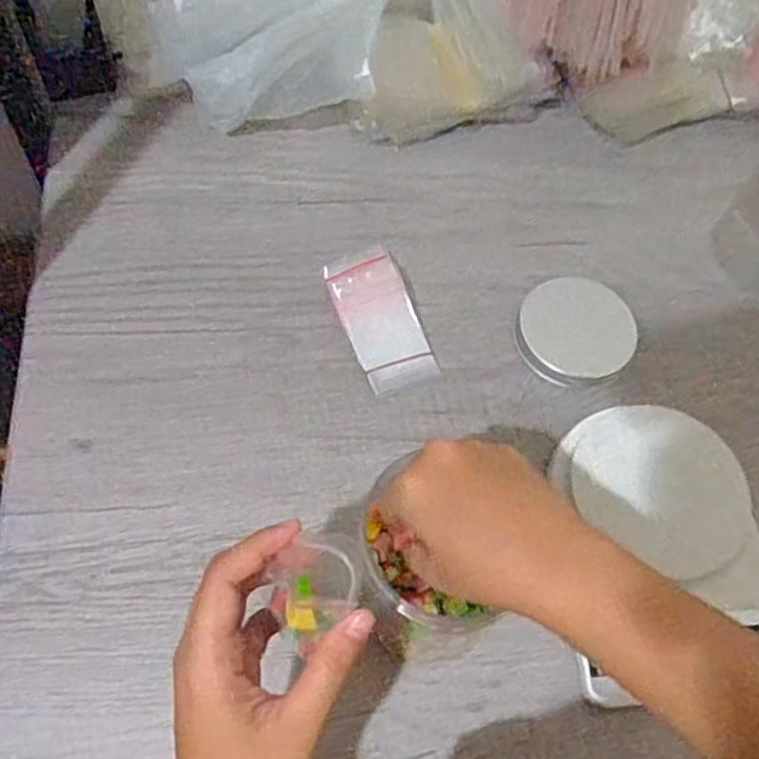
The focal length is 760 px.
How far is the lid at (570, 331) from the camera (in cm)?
55.8
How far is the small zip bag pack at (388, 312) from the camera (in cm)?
55.6
